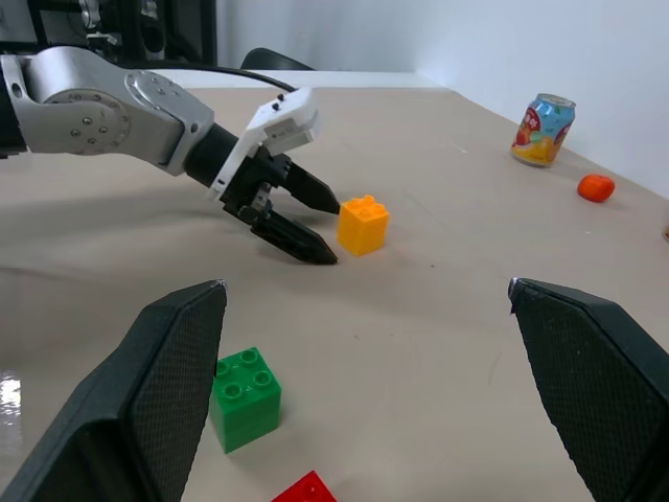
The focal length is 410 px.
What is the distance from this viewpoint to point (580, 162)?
0.613m

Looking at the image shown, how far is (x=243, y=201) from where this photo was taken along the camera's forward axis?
0.315 metres

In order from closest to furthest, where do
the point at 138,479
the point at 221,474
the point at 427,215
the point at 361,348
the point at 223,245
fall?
1. the point at 138,479
2. the point at 221,474
3. the point at 361,348
4. the point at 223,245
5. the point at 427,215

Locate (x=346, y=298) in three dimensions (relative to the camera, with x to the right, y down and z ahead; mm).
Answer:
(11, 36, 305)

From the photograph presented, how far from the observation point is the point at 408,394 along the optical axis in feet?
0.800

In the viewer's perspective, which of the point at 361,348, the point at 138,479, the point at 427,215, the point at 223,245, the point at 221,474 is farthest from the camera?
the point at 427,215

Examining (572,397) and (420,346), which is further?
(420,346)

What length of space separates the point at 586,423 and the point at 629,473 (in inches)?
0.41

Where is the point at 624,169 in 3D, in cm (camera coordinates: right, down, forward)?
(41.8, -11.4, 58.8)

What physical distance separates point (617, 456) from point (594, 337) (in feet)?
0.061

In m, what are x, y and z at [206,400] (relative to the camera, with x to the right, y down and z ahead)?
(-0.026, 0.031, 0.085)

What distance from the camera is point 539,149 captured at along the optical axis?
55.6 centimetres

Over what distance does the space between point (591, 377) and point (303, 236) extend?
0.260 meters

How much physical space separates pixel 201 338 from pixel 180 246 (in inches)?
10.33

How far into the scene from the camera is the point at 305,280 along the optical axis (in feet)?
1.035

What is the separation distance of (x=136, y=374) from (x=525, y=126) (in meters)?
0.610

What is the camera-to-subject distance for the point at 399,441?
0.219 metres

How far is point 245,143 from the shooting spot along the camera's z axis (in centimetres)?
29.9

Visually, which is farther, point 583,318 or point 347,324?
point 347,324

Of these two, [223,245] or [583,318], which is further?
[223,245]

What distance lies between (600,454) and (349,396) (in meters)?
0.179

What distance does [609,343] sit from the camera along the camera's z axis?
6.8 centimetres

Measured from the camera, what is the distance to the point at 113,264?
299 mm
